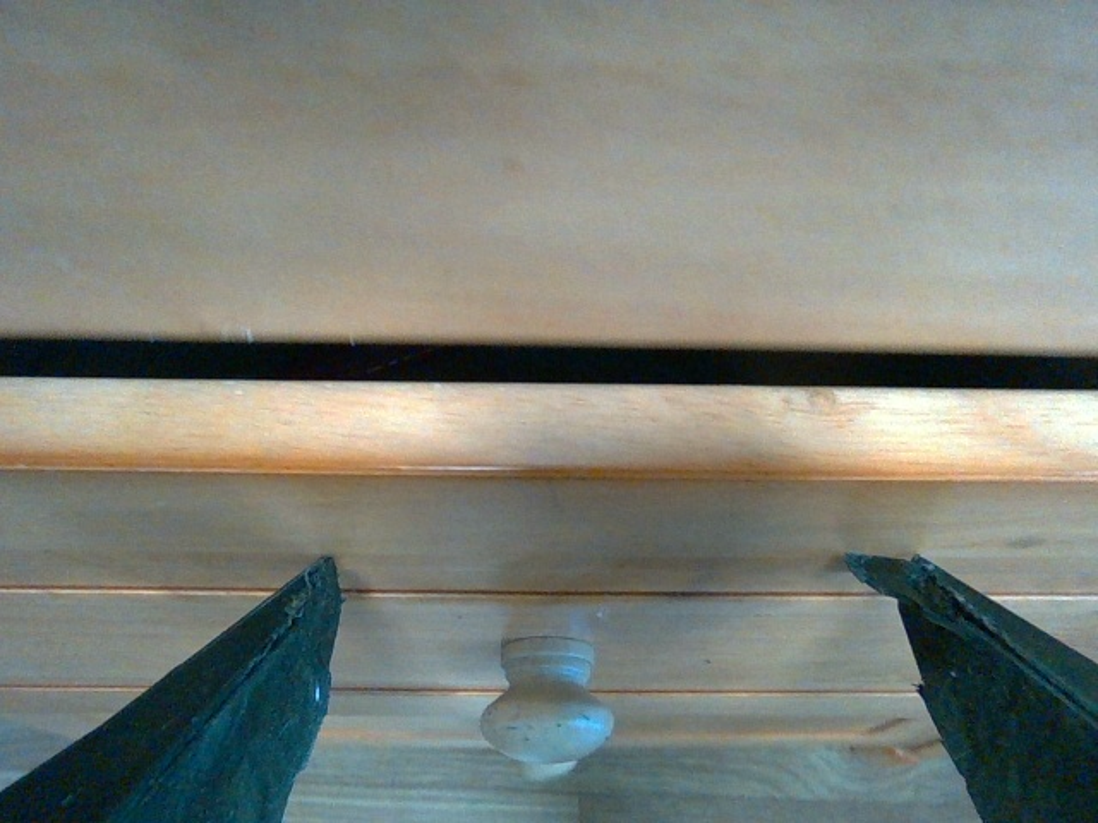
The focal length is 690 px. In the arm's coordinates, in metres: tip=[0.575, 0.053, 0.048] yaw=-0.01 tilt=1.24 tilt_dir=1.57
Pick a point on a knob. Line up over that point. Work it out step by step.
Knob: at (546, 703)
Going straight down, the gripper lands at: (603, 572)
Error right in the picture ≈ -0.008 m
Error up in the picture ≈ -0.013 m
Picture right, in the arm's axes = (cos(yaw), sin(yaw)) = (cos(-0.01), sin(-0.01)) = (1.000, -0.010)
Picture up, in the arm's axes = (-sin(yaw), cos(yaw)) = (0.010, 1.000)
Move = error right * picture right + error up * picture up = -0.008 * (1.000, -0.010) + (-0.013) * (0.010, 1.000) = (-0.008, -0.013) m
Target = tip + move = (0.575, 0.053) + (-0.008, -0.013) = (0.567, 0.040) m
Length of the move = sqrt((-0.008)^2 + (-0.013)^2) = 0.015 m
Lined up already (within 0.02 m)? 0.015 < 0.02, so yes
